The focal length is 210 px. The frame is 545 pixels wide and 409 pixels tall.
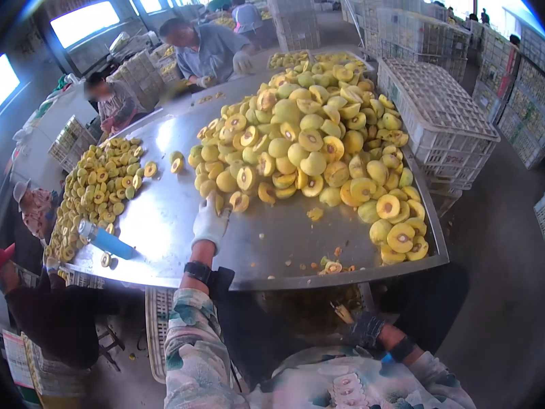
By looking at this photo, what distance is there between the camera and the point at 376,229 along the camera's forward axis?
454mm

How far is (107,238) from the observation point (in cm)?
57.0

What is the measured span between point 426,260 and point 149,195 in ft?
3.126

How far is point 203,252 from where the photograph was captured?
407 mm

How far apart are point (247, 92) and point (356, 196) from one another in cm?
79.4

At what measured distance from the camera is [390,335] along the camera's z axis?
0.313m

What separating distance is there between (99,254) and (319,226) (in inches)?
36.35

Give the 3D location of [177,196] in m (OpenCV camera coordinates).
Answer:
(-0.344, -0.031, 0.704)

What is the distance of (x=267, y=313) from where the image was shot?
22.73 inches

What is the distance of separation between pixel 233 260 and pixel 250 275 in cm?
6.5

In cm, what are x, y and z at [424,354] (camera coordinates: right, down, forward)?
(30.4, 30.0, 25.0)

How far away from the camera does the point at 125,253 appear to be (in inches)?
23.61

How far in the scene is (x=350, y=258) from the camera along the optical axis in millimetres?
462

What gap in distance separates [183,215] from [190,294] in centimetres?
37.4

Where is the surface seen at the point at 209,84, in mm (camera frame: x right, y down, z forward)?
(-382, -726, 1073)

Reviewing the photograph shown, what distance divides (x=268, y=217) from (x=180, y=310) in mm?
348

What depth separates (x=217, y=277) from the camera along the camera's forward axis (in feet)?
1.263

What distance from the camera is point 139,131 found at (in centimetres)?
115.7
